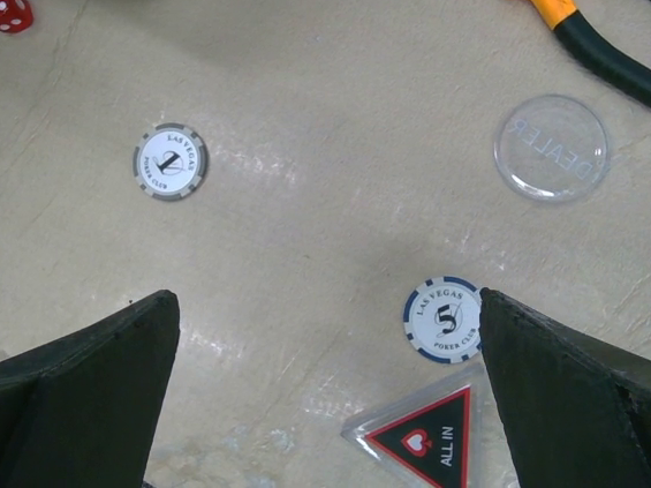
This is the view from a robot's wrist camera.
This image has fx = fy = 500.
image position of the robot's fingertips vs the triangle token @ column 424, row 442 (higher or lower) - Higher.
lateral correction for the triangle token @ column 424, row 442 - Right.
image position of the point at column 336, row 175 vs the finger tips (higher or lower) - Higher.
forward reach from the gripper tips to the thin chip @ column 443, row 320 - 1.7 in.
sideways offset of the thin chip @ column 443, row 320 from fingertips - Right by 2.1 in.
